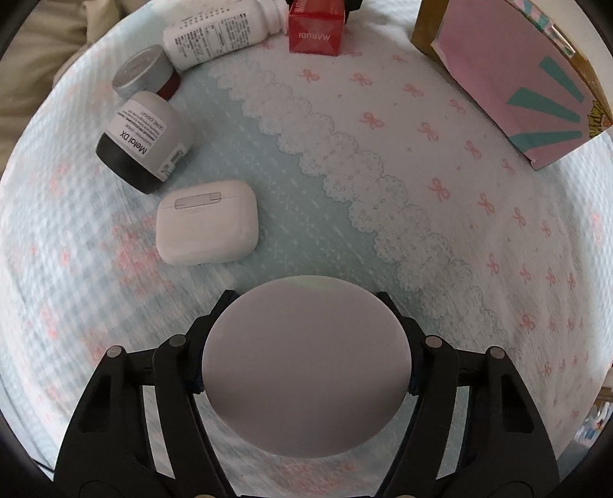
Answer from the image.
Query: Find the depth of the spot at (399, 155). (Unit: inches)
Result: 5.3
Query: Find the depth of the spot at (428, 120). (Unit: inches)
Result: 5.6
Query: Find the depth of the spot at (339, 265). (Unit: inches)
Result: 4.8
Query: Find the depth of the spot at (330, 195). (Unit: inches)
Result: 5.1
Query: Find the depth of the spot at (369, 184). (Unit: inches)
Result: 5.2
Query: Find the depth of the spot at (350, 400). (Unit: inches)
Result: 2.5
